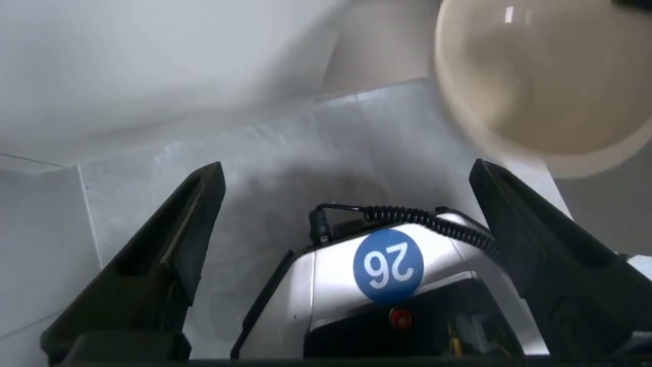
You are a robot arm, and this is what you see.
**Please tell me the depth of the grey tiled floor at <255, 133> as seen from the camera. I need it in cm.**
66.5

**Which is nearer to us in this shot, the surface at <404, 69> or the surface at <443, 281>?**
surface at <443, 281>

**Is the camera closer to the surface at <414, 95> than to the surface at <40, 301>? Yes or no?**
no

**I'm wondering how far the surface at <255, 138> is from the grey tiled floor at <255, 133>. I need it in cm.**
1.0

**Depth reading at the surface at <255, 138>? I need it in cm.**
66.7

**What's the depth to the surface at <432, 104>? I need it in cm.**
73.8

